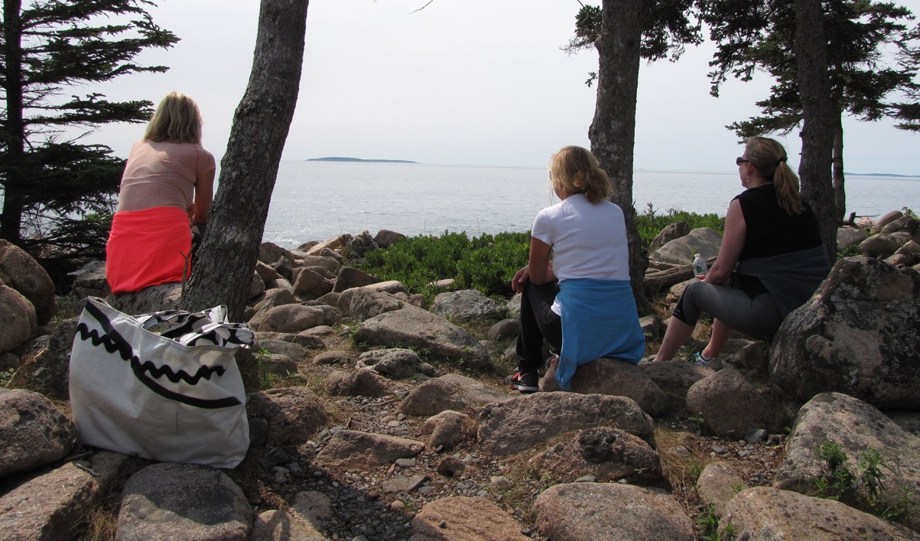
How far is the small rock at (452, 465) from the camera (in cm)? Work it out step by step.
Edges: (437, 466), (465, 466)
Actual span ≈ 13.8 cm
Span in the image = 465 - 437 = 28 px
Focal length ≈ 740 px
Depth = focal length × actual span / span in the image = 740 × 13.8 / 28 = 364.7 cm
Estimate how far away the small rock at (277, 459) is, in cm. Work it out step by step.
Edges: (261, 461), (288, 454)
Actual span ≈ 13.9 cm
Span in the image = √((288 - 261)² + (461 - 454)²) = 28 px
Depth = focal length × actual span / span in the image = 740 × 13.9 / 28 = 367.4 cm
